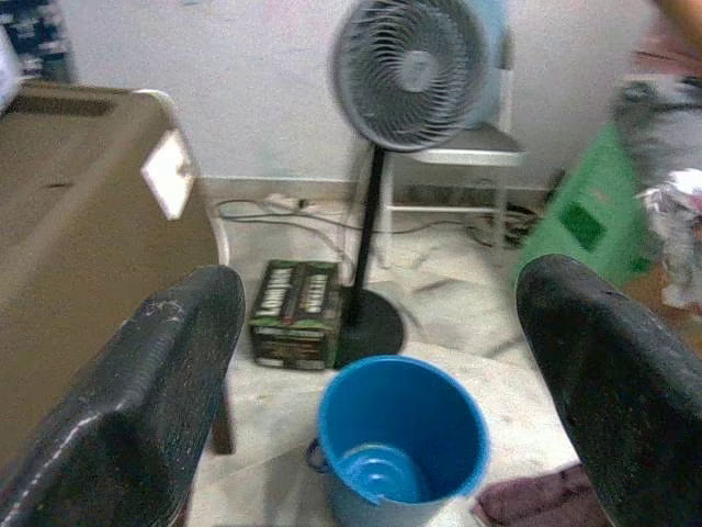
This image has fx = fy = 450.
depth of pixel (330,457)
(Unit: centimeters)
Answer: 66.3 cm
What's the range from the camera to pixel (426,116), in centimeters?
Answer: 75.0 cm
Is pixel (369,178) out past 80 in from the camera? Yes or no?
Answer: no
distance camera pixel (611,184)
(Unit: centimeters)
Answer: 109.7 cm
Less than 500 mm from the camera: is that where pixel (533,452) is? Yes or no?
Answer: no
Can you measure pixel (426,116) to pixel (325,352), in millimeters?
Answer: 553 mm
